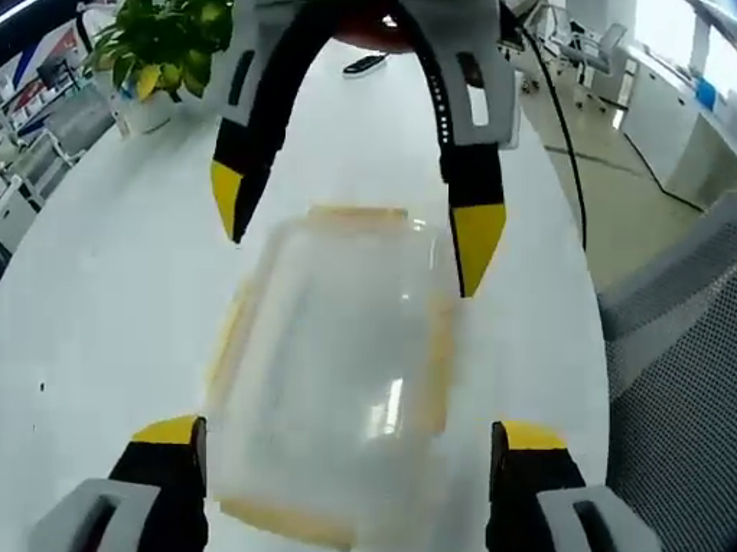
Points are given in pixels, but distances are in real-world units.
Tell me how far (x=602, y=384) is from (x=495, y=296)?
0.119 meters

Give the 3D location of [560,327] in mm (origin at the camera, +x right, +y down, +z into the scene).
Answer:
(153, 40, 206)

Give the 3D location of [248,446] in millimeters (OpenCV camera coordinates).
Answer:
(-83, 119, 179)

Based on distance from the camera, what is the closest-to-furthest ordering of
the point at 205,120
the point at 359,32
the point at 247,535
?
the point at 359,32
the point at 247,535
the point at 205,120

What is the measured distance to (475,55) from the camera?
75mm

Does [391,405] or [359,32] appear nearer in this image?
[359,32]

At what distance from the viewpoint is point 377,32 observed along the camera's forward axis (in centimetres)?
10.2

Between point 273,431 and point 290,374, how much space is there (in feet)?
0.146

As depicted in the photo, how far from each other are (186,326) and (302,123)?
0.328 meters

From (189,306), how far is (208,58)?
17.27 inches

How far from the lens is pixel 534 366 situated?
0.192 m

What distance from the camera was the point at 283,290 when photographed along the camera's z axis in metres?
0.247

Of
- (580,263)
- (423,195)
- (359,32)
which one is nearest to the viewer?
(359,32)

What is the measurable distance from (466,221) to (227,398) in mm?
202

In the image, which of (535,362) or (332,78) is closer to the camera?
(535,362)

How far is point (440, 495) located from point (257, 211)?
0.305 meters

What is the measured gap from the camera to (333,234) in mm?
275

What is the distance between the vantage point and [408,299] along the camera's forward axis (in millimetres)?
232

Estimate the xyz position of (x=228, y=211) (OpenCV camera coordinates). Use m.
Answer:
(-0.070, -0.033, 0.140)

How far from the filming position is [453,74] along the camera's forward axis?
8.1 centimetres

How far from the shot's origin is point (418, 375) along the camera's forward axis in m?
0.199

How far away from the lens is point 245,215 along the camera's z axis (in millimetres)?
148

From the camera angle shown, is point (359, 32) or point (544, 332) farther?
point (544, 332)
